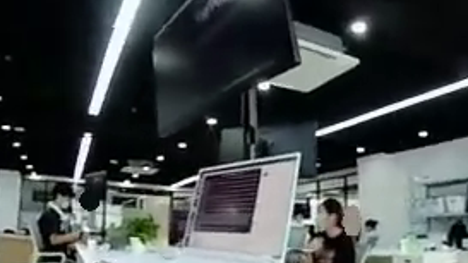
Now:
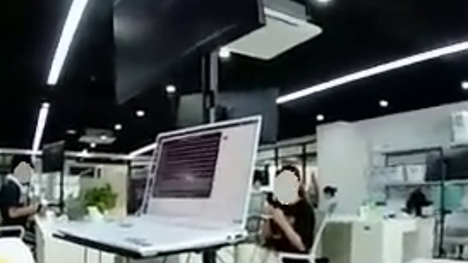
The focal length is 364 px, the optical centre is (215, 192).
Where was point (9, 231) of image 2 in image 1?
[50, 257]
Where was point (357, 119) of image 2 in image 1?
[397, 150]
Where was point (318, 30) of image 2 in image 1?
[354, 61]
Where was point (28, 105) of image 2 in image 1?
[70, 134]
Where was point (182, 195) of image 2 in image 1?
[223, 229]
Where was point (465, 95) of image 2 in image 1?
out of view
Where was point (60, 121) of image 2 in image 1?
[102, 151]
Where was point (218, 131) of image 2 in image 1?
[258, 167]
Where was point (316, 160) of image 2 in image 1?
[357, 193]
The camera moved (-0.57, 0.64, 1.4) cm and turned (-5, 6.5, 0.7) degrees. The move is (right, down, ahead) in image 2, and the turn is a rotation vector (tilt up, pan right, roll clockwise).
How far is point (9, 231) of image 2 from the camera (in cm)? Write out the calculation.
Match in image 1: (50, 257)
Lens distortion: too large to triangulate
Depth by eye ~ 309.8 cm
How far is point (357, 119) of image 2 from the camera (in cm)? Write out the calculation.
Match in image 1: (397, 150)
Lens distortion: too large to triangulate
Depth by eye ~ 543.8 cm
